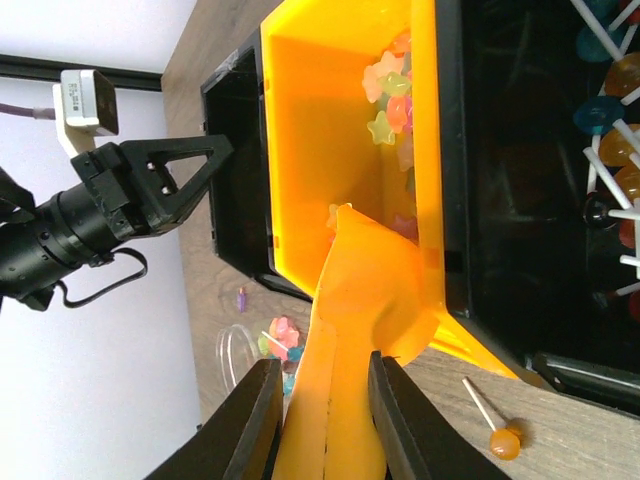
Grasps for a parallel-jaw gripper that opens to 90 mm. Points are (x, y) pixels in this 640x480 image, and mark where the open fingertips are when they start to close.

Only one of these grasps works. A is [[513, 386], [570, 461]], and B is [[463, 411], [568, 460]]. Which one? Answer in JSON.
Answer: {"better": "B", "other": "misses"}

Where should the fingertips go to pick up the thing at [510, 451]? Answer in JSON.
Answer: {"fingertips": [[485, 409], [537, 478]]}

